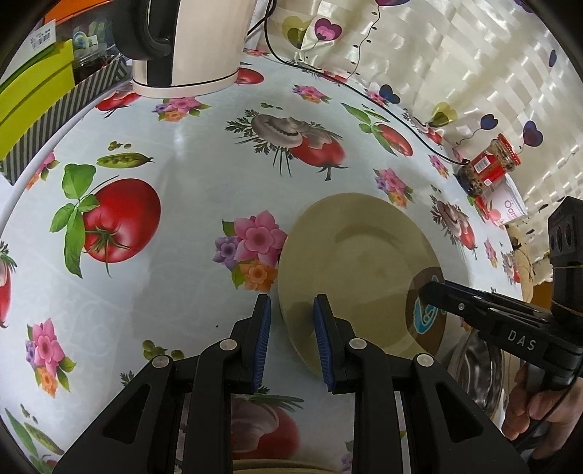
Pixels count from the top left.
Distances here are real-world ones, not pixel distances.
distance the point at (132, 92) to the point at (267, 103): 17.1 centimetres.
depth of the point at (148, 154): 14.7 centimetres.
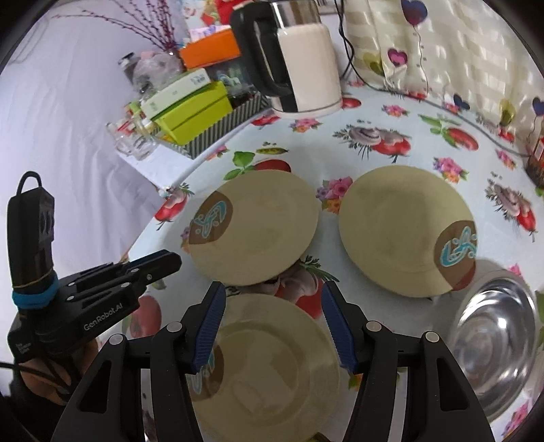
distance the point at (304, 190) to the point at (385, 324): 15.4 centimetres.
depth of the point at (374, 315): 14.9 centimetres.
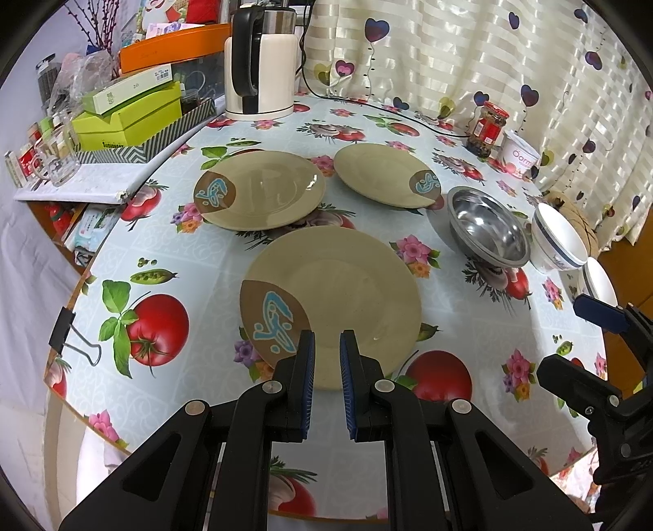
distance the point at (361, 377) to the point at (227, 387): 12.3 centimetres.
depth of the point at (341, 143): 36.9 centimetres.
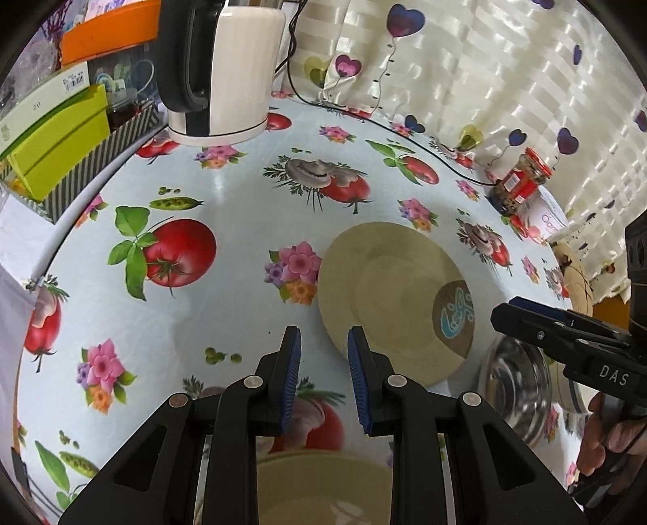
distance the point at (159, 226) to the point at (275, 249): 11.1 centimetres.
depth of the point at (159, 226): 18.6 centimetres.
